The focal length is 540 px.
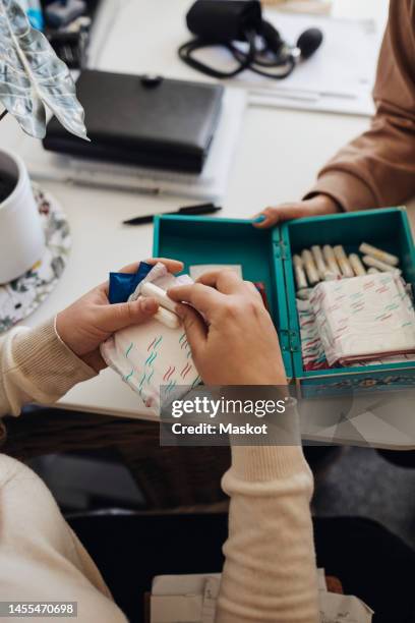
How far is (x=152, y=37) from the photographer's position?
3.42 feet

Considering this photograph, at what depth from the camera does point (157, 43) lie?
103 cm

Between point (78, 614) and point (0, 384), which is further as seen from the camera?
point (0, 384)

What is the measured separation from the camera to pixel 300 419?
0.61 metres

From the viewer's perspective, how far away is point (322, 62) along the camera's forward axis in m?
0.99

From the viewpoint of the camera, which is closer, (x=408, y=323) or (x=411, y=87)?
(x=408, y=323)

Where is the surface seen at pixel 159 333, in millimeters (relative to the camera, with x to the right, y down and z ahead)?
(-49, 22, 547)

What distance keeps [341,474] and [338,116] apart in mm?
747

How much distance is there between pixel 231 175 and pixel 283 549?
549 millimetres

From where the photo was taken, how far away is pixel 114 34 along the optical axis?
1050mm

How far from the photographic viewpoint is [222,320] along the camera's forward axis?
1.71 feet

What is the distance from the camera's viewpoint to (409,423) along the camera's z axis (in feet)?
1.96

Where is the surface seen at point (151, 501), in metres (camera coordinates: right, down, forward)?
(-0.11, 0.38, 1.08)

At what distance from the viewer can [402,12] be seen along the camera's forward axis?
0.70 meters

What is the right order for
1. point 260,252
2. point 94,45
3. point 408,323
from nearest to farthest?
point 408,323
point 260,252
point 94,45

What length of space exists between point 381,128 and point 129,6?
2.04ft

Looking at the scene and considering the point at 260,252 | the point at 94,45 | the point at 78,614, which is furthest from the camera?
the point at 94,45

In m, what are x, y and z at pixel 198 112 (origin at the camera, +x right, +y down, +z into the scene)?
(-0.01, -0.30, 0.82)

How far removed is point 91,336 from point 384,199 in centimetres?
47

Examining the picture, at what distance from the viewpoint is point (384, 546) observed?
2.18 ft

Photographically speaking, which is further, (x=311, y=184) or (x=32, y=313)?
(x=311, y=184)

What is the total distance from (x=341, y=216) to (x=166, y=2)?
0.70 m

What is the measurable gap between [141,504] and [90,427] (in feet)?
1.54
